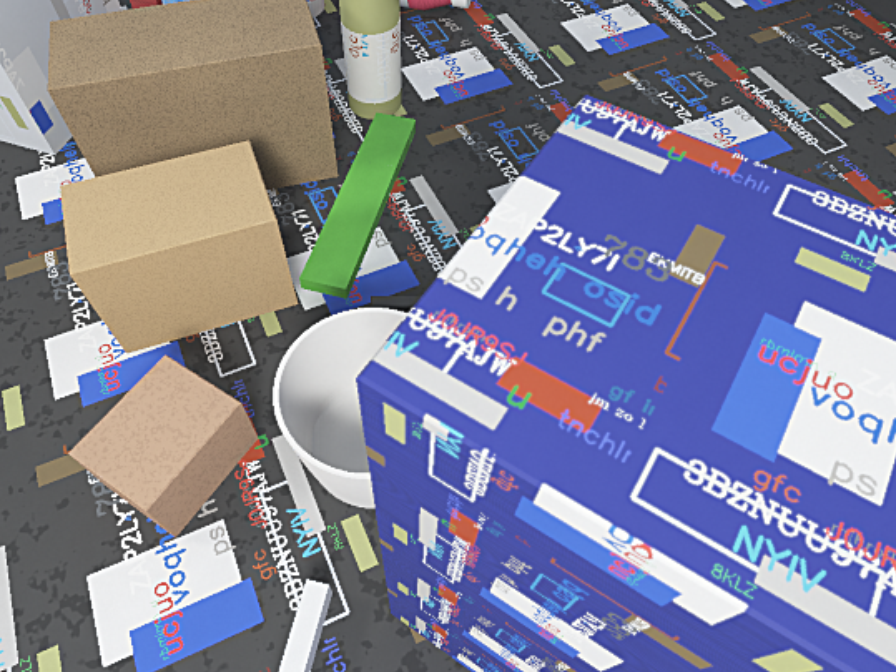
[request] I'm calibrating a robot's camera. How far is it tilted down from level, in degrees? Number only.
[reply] 57
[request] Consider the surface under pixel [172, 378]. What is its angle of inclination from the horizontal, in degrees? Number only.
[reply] 0
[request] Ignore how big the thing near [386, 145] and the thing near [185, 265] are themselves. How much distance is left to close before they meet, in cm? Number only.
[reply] 0.5
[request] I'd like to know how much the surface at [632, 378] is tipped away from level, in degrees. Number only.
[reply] 0
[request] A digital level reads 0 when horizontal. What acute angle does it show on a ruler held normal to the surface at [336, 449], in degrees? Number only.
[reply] 90
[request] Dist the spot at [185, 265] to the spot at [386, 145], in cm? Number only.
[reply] 19.8
